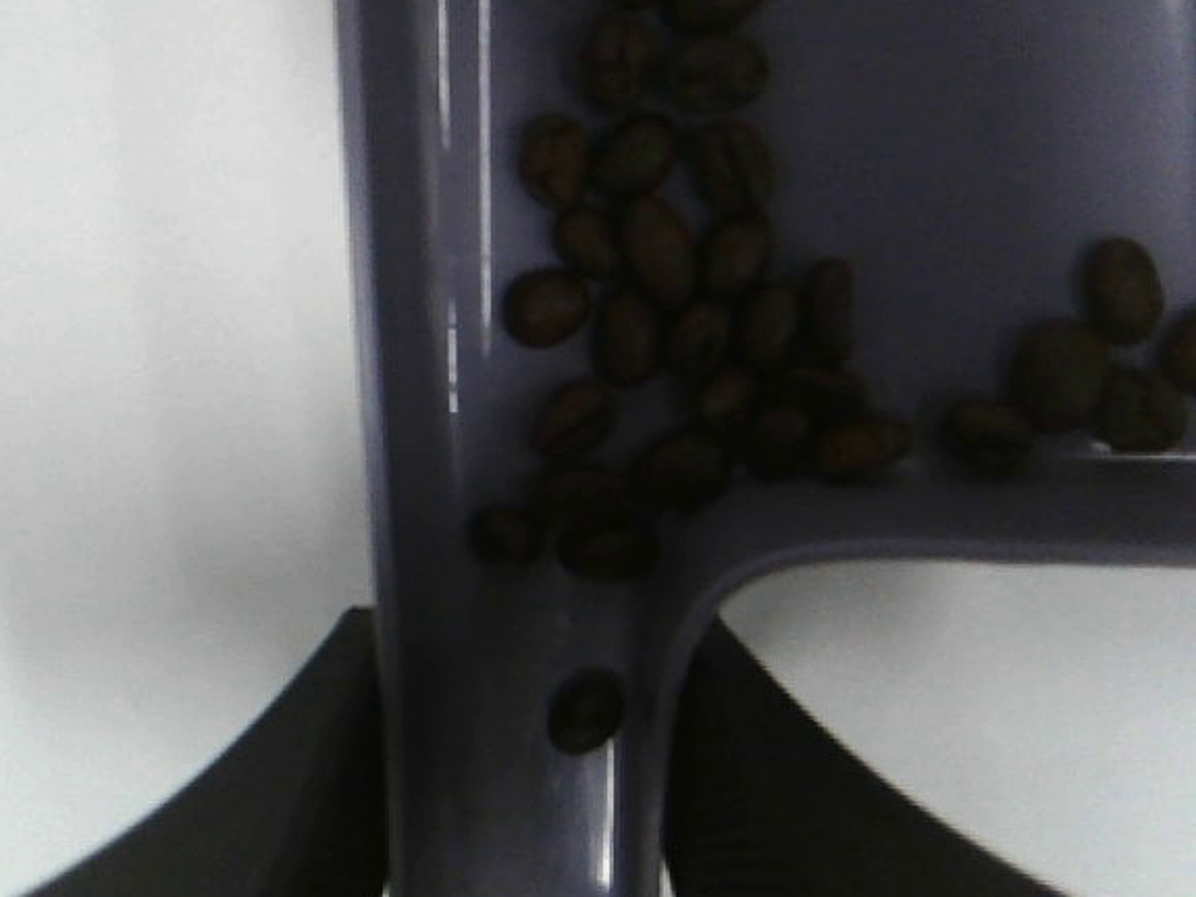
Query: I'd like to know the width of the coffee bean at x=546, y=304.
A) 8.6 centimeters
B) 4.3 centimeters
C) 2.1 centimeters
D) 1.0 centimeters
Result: D
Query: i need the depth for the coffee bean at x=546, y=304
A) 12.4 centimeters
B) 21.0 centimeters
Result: A
